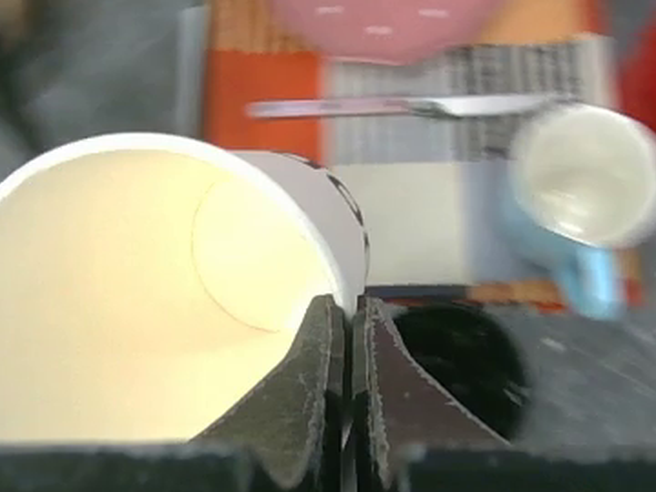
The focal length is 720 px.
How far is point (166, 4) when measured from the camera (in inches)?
21.84

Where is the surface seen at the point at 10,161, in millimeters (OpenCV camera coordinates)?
(-234, -63, 532)

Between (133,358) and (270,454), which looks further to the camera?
(133,358)

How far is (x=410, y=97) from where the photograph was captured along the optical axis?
1.707 feet

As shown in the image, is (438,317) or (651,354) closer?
(438,317)

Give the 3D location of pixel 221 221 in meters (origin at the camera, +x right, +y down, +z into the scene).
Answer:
(-0.033, -0.008, 0.222)

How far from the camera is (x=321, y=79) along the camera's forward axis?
1.737ft

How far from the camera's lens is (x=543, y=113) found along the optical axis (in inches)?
20.20

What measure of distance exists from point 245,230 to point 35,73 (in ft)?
1.315

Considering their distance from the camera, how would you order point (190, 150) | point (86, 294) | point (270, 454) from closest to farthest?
point (270, 454)
point (190, 150)
point (86, 294)

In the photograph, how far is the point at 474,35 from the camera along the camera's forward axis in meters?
0.513

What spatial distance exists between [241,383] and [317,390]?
113mm

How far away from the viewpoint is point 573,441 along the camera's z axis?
46.6 centimetres

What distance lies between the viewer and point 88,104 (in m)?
0.538

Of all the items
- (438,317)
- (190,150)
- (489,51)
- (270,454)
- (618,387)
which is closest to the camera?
(270,454)

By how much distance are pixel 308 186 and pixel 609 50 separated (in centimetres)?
43.7

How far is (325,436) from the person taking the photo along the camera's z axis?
3.29 inches

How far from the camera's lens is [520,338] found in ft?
1.583

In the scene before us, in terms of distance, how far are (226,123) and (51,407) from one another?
1.220 ft

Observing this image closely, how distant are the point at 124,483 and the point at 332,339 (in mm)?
84

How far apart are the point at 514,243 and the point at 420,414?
0.411 metres

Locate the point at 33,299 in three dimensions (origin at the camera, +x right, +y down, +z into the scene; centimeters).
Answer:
(-7.0, 1.3, 17.4)

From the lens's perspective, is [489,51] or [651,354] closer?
[651,354]
